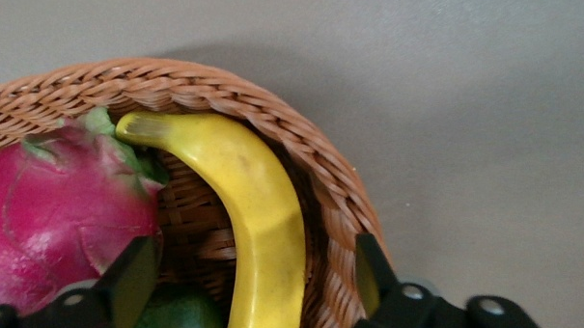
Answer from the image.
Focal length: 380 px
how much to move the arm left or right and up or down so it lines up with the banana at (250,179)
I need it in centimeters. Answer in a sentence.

Shift 0.3 centimetres to the left and 2.1 centimetres up.

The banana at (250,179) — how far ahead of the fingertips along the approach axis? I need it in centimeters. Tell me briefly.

Approx. 2.6 centimetres.

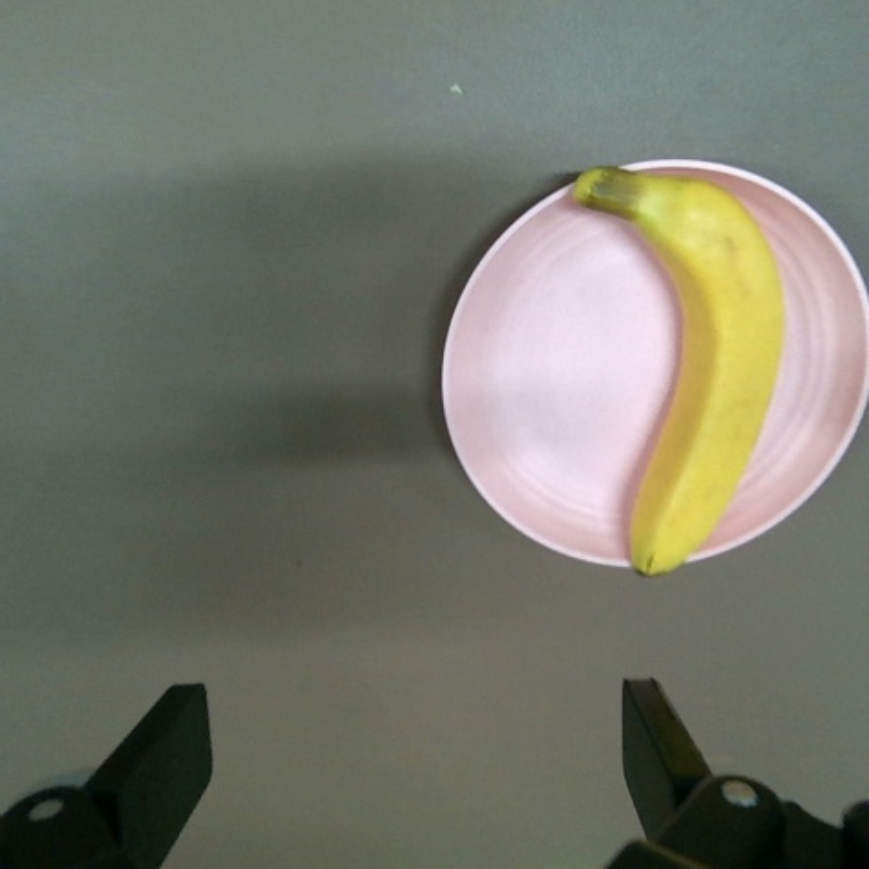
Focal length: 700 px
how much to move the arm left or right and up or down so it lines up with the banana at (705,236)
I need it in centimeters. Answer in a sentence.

Shift 11.0 centimetres to the right and 12.7 centimetres up.

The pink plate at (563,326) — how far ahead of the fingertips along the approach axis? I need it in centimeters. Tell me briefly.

Approx. 18.2 centimetres.

